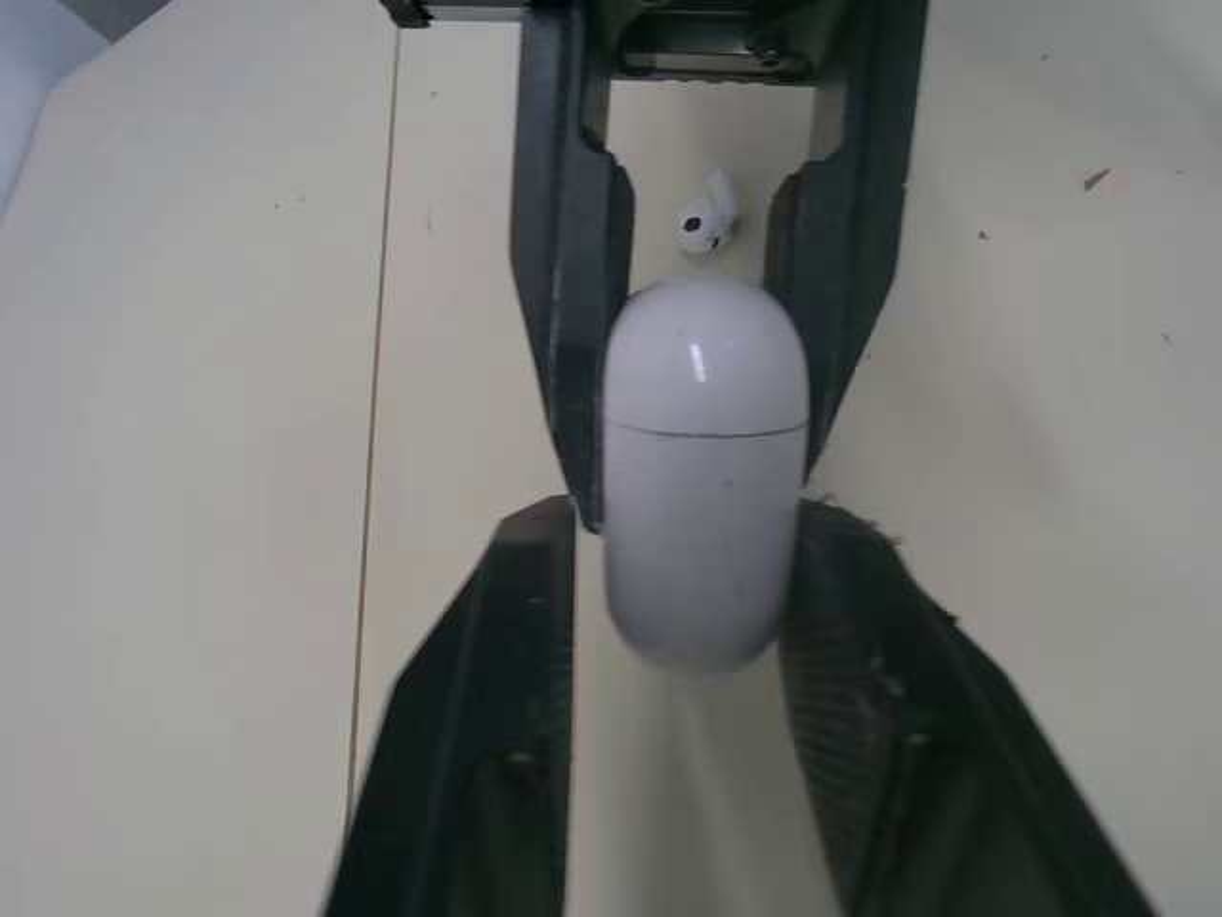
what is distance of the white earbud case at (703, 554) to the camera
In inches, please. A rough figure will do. approx. 3 inches
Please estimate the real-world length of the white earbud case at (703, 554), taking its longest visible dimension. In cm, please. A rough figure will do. approx. 4 centimeters
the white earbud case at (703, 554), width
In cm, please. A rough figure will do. approx. 2 centimeters
